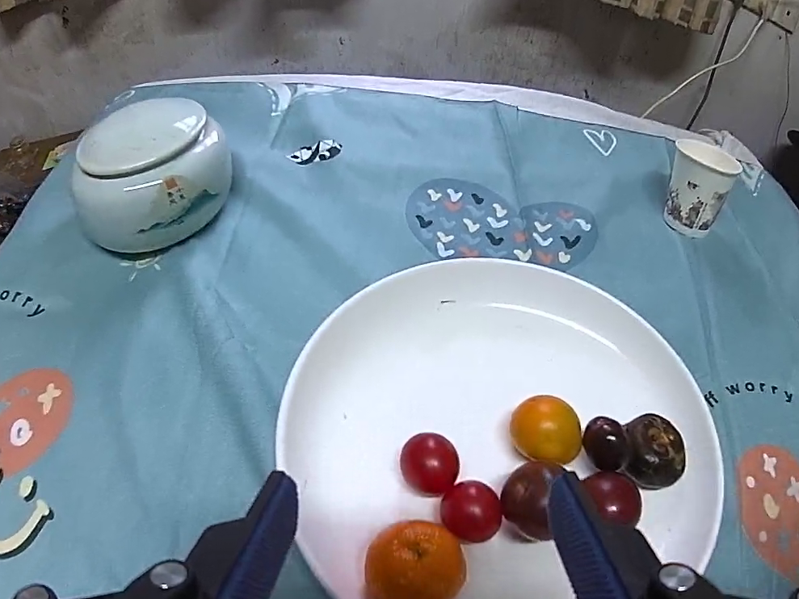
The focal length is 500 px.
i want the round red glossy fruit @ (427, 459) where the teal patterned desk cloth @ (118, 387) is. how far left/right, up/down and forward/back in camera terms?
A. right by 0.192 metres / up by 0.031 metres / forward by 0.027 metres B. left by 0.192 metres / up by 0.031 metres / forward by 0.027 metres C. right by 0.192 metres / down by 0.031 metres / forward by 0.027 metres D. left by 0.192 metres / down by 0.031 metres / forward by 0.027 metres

B

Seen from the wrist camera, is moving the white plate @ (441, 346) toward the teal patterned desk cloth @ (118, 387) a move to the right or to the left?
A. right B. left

B

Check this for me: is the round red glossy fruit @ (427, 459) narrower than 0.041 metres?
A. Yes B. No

A

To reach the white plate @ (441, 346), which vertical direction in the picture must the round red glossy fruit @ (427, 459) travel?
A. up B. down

A

